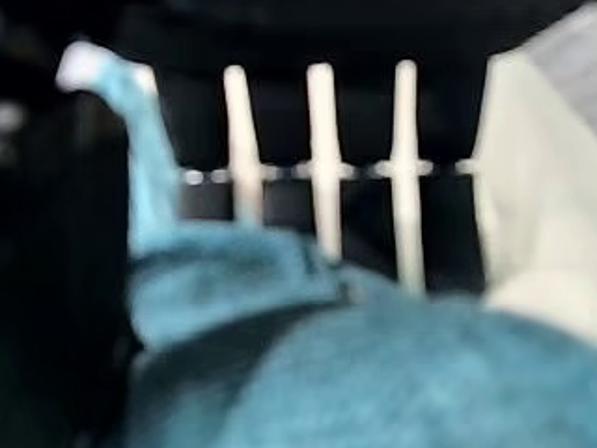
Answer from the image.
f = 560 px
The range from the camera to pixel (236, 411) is 8.6 centimetres.
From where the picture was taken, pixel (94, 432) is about 8.5 centimetres away.
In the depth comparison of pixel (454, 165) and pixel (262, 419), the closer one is pixel (262, 419).
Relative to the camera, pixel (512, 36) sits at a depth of 7.0 centimetres.
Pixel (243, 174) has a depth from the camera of 12.3 centimetres.
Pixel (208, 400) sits 8.8 centimetres from the camera.
